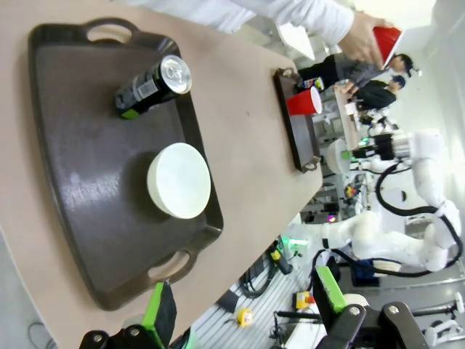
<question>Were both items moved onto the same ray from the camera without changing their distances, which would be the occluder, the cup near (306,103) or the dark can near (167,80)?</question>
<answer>The dark can</answer>
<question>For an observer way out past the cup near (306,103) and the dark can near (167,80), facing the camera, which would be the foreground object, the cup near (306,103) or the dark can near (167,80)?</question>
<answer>The cup</answer>
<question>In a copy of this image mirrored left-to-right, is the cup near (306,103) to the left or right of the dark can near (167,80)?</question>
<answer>Left</answer>
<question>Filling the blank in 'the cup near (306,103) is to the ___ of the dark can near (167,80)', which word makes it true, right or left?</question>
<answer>Right</answer>
